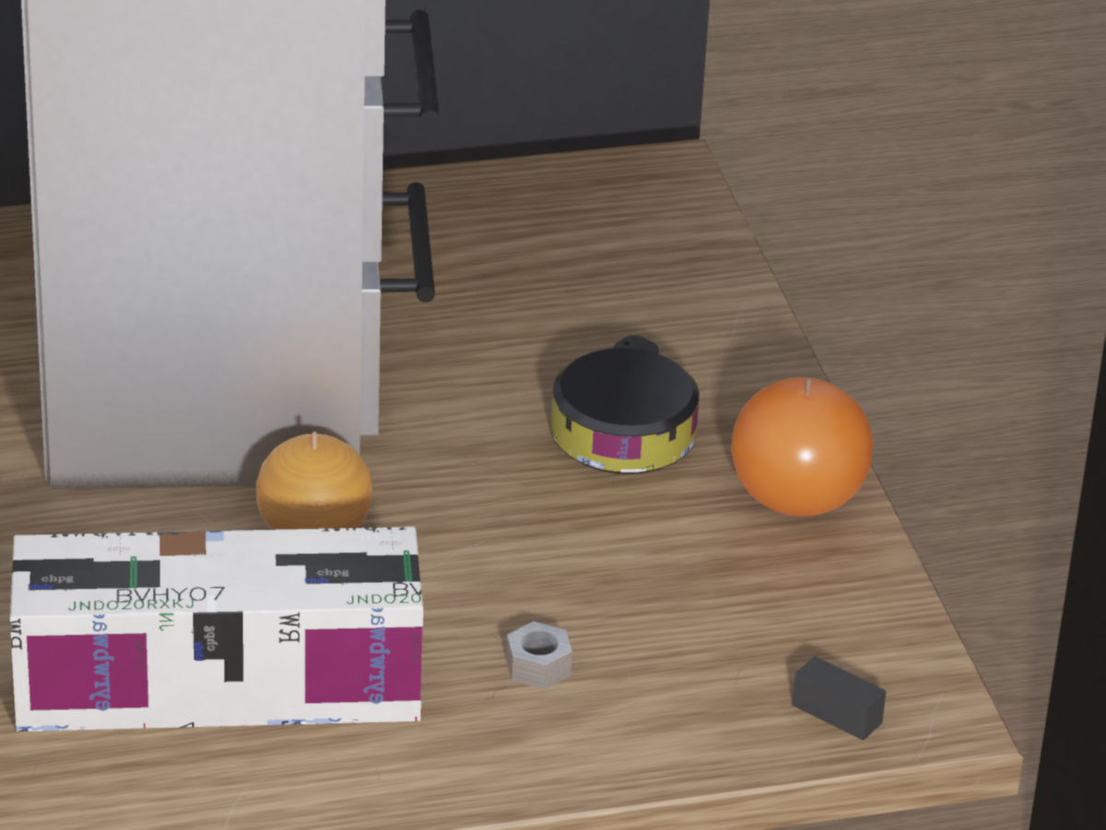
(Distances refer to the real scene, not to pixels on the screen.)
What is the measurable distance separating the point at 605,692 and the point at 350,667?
0.472 ft

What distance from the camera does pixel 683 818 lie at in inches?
76.79

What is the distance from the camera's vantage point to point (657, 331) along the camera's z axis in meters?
2.29

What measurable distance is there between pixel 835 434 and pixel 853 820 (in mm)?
995

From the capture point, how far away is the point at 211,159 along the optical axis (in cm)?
201.3

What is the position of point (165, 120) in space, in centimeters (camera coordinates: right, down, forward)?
(-20.6, -15.6, 199.7)

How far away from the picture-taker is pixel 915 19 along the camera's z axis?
4.08 metres

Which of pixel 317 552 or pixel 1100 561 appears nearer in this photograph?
pixel 317 552

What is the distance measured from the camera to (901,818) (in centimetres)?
304.2

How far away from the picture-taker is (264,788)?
6.358ft

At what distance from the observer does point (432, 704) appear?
6.552 feet

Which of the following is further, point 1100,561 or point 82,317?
point 1100,561

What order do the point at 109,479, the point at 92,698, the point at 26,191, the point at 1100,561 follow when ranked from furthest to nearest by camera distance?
the point at 1100,561
the point at 26,191
the point at 109,479
the point at 92,698

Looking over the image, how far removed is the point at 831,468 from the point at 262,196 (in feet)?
1.15

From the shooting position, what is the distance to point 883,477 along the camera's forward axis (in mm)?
3412

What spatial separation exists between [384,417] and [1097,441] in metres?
0.70

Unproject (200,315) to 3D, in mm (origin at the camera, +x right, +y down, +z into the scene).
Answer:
(-194, -55, 2072)

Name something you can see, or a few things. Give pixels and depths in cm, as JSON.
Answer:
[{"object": "nut", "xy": [538, 655], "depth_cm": 203.3}, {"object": "box", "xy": [216, 628], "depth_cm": 193.6}]
